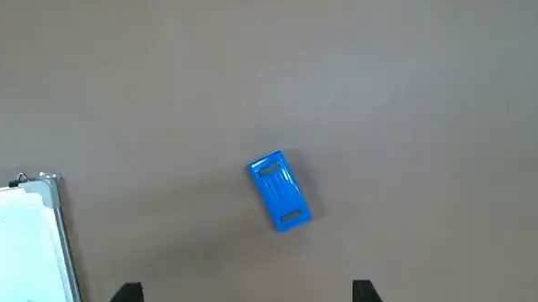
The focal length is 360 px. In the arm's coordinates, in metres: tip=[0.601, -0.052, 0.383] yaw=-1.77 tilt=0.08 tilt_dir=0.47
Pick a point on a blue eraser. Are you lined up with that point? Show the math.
Blue eraser: at (270, 171)
Spot straight below the gripper: (277, 185)
Gap right in the image ≈ -0.009 m
Gap up in the image ≈ 0.020 m
Image right, in the arm's axes = (cos(yaw), sin(yaw)) = (cos(-1.77), sin(-1.77)) = (-0.198, -0.980)
Image up, in the arm's axes = (-sin(yaw), cos(yaw)) = (0.980, -0.198)
Move = gap right × image right + gap up × image up = -0.009 × (-0.198, -0.980) + 0.020 × (0.980, -0.198) = (0.021, 0.005) m
Target = tip + move = (0.601, -0.052) + (0.021, 0.005) = (0.622, -0.047) m
Distance to move = √(0.021² + 0.005²) = 0.022 m
Lined up (within 0.02 m)? 0.022 ≥ 0.02, so no
